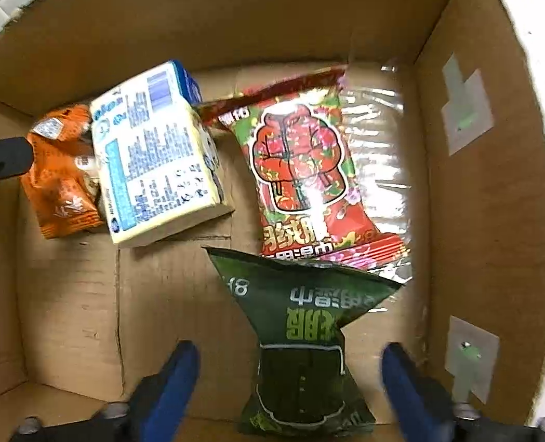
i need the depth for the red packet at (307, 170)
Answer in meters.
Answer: Around 0.154m.
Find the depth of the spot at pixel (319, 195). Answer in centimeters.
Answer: Around 15.2cm.
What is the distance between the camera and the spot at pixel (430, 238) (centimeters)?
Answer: Around 17.2cm.
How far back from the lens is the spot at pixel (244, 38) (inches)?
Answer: Around 6.8in.
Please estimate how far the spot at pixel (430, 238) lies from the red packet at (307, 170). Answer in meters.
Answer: Around 0.085m.
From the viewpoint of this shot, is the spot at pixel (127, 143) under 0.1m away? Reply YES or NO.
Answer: NO.
